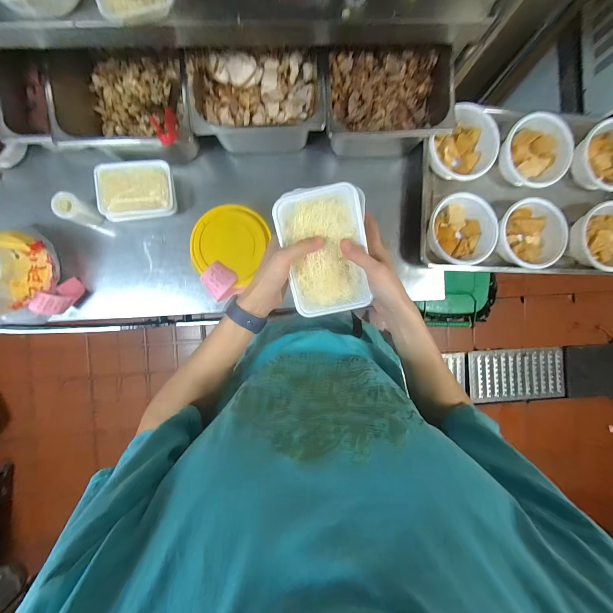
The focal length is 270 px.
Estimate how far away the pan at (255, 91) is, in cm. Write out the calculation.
Opposite edges: (188, 101), (325, 101)
Physical size ≈ 29.5 cm
Size in pixels = 325 - 188 = 137 px
Depth = focal length * physical size / size in pixels = 270 * 29.5 / 137 = 58.1 cm
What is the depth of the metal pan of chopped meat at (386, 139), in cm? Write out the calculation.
Opposite edges: (326, 101), (454, 101)
Physical size ≈ 28.2 cm
Size in pixels = 454 - 326 = 128 px
Depth = focal length * physical size / size in pixels = 270 * 28.2 / 128 = 59.5 cm
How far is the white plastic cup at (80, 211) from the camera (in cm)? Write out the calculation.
Opposite edges: (50, 201), (103, 218)
Physical size ≈ 12.9 cm
Size in pixels = sqrt((103 - 50)^2 + (218 - 201)^2) = 56 px
Depth = focal length * physical size / size in pixels = 270 * 12.9 / 56 = 62.2 cm
